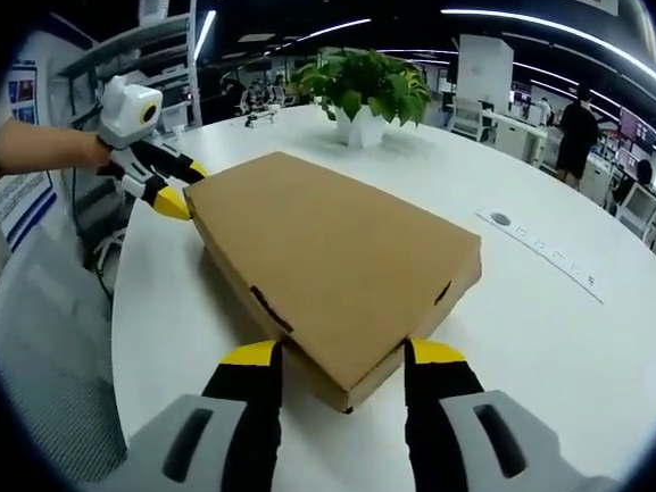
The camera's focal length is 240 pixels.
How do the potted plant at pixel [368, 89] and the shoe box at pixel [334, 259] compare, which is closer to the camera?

shoe box

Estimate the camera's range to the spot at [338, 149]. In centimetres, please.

63

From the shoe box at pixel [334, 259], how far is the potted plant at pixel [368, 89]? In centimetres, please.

54

